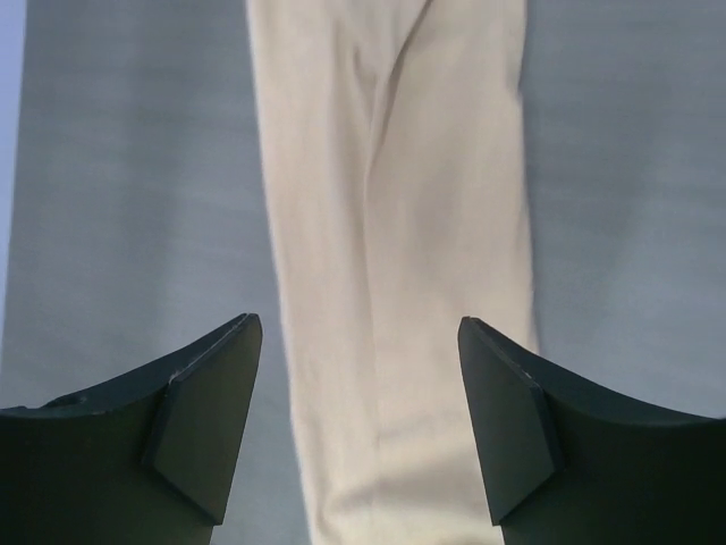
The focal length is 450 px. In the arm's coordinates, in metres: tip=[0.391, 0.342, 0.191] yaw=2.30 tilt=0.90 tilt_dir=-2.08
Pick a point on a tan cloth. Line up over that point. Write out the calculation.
Tan cloth: pixel (389, 105)
Where the gripper would land: (454, 290)
Offset right in the image ~ -0.047 m
Offset up in the image ~ 0.131 m
Image right, in the arm's axes = (cos(yaw), sin(yaw)) = (cos(2.30), sin(2.30)) = (-0.666, 0.746)
Image up, in the arm's axes = (-sin(yaw), cos(yaw)) = (-0.746, -0.666)
Move = offset right * image right + offset up * image up = -0.047 * (-0.666, 0.746) + 0.131 * (-0.746, -0.666) = (-0.066, -0.122) m
New position = tip + move = (0.391, 0.342) + (-0.066, -0.122) = (0.325, 0.220) m
Distance to move = sqrt((-0.066)**2 + (-0.122)**2) = 0.139 m
Lined up to begin with (within 0.02 m)? 0.139 >= 0.02, so no
